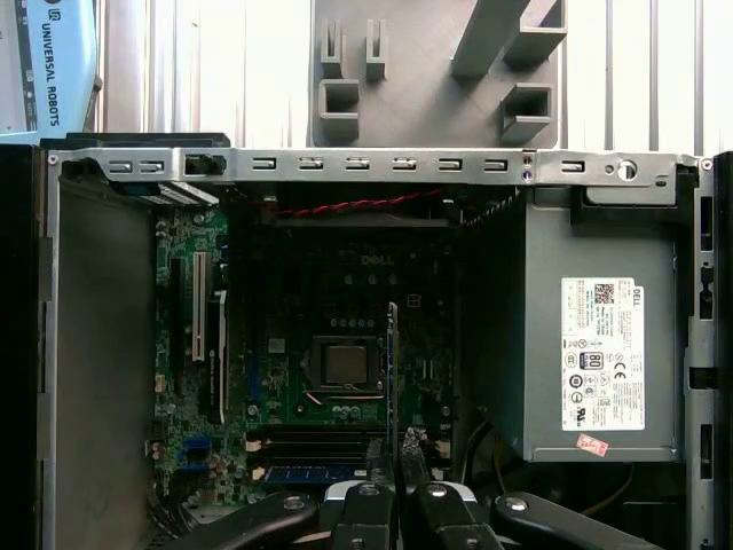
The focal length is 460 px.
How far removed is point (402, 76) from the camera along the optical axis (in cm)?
38.1

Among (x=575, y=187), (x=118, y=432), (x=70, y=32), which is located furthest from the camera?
(x=70, y=32)

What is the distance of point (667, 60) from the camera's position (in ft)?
1.27

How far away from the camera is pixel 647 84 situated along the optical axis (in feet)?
1.27

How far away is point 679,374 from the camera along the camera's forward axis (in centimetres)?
22.8

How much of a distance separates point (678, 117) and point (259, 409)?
1.419ft

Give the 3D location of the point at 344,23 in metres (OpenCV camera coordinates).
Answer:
(-0.017, -0.218, 0.381)

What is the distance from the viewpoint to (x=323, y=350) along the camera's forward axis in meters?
0.36

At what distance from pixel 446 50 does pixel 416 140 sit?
0.263 feet

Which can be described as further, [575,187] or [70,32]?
[70,32]

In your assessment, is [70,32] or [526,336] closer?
[526,336]

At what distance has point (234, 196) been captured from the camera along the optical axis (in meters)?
0.31

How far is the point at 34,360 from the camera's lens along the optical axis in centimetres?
21.5

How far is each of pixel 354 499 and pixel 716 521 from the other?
21.4cm

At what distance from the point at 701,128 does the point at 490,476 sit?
34.7cm

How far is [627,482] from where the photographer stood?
29.0 centimetres

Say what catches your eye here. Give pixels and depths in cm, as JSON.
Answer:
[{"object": "grey power supply box", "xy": [596, 332], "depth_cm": 23.0}]

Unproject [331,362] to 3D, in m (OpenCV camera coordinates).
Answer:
(-0.027, 0.065, 0.364)
